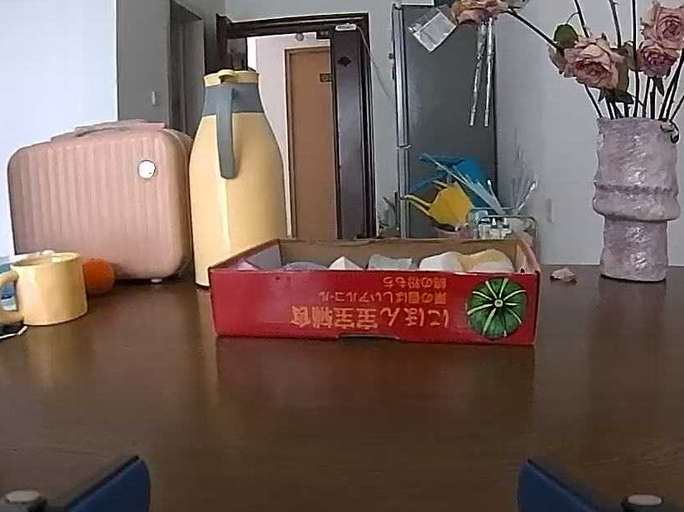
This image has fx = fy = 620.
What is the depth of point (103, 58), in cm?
287.4
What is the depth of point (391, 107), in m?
4.83
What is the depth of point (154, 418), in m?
0.44
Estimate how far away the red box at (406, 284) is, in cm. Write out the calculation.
Real size ≈ 32.4 cm
Endpoints: (210, 279), (539, 288)
Apparent size = √((539 − 210)² + (288 − 279)²) = 329 px
Distance from the camera = focal length × real size ÷ apparent size = 620 × 32.4 ÷ 329 = 61.1 cm
